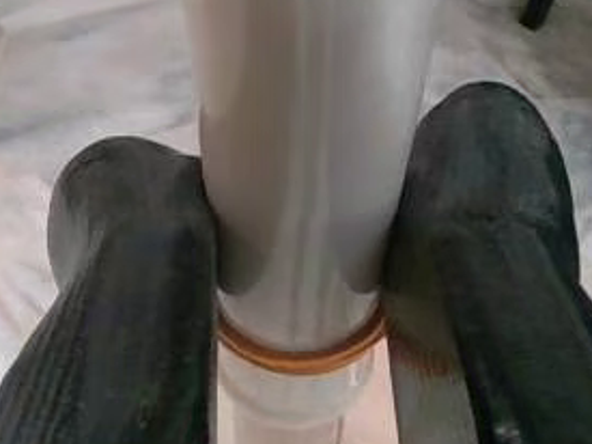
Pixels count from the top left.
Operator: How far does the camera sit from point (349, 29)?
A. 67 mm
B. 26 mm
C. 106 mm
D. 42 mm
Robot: A.
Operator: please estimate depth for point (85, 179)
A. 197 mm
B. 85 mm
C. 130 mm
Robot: B.
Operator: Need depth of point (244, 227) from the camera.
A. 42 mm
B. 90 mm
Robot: B.
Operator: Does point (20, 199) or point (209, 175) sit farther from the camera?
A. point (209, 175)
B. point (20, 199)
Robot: B.
